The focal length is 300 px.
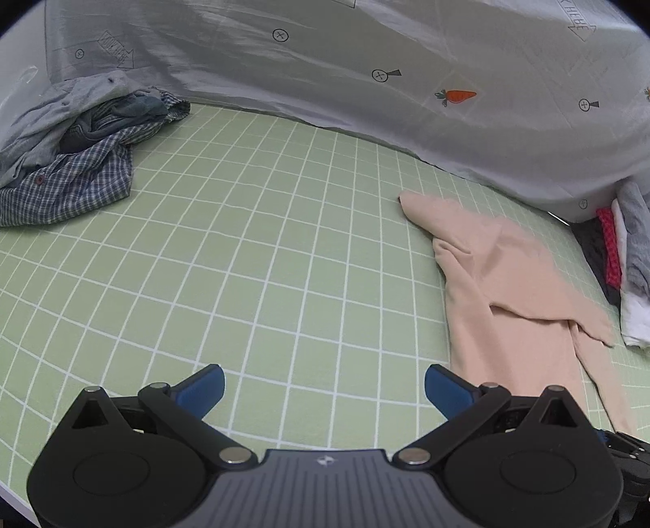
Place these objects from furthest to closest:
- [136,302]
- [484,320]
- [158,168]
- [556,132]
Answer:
[556,132]
[158,168]
[484,320]
[136,302]

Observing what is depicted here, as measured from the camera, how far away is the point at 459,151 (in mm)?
501

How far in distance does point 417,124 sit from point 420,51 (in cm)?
14.7

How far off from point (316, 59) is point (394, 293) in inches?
16.79

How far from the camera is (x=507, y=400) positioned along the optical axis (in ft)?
0.265

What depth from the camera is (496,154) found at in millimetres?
482

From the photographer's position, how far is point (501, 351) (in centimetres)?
28.8

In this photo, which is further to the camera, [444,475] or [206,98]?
[206,98]

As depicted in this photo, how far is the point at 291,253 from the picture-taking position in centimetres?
30.9

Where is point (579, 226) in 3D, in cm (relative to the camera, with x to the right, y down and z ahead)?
(66.5, -18.4, 56.7)

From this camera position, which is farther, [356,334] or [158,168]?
[158,168]

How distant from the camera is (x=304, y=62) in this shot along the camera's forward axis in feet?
1.358

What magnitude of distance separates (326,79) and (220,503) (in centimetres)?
57.9

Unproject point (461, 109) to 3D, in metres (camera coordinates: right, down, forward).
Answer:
(0.246, -0.337, 0.429)

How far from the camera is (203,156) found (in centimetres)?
37.2

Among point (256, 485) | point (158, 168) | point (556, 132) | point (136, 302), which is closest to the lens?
point (256, 485)

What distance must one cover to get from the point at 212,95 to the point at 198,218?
0.350 m

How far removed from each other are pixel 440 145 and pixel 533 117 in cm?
20.3

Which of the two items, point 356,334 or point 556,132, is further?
point 556,132

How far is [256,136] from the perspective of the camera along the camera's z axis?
0.431 m

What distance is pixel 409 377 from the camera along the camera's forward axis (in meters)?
0.262

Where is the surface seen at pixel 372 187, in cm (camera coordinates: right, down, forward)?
(7.0, -15.7, 41.4)

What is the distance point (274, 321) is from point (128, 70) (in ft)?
2.202
